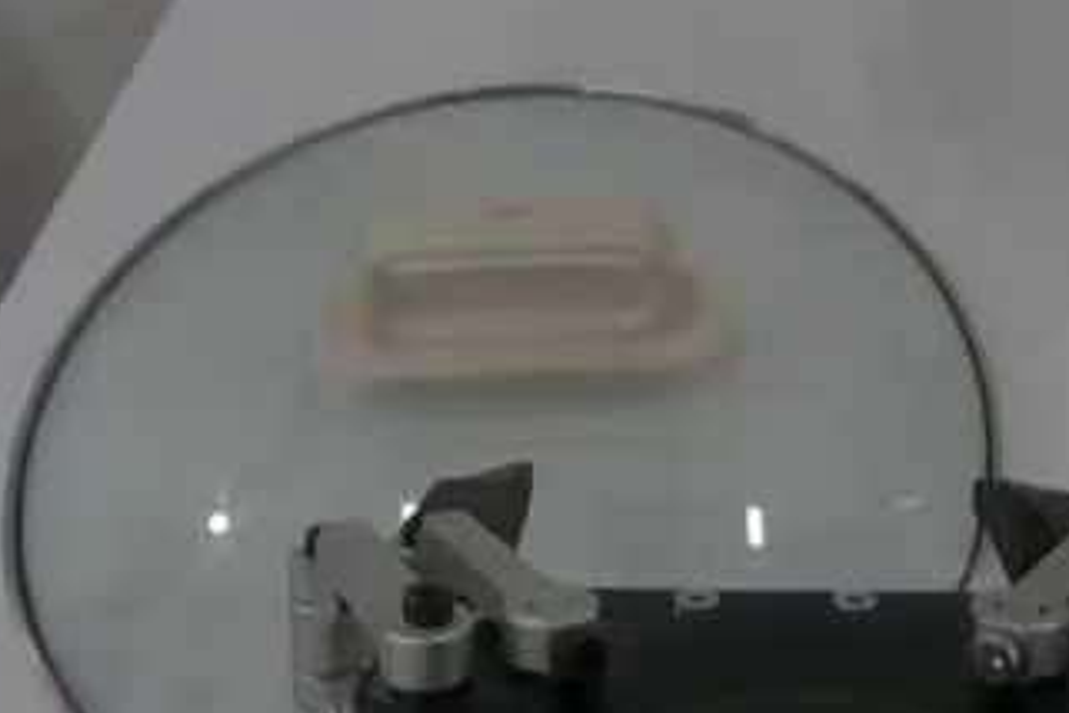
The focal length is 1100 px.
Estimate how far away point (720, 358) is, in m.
0.348
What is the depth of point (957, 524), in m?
0.310
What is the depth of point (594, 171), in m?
0.405
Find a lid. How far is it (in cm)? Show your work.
Position in the image: (754, 421)
Endpoints: (14, 599), (921, 248)
Size in the image = sqrt((921 - 14)^2 + (599 - 248)^2) = 973 px
Actual size: about 29.0 cm
Depth = focal length * actual size / size in the image = 1100 * 29.0 / 973 = 32.8 cm
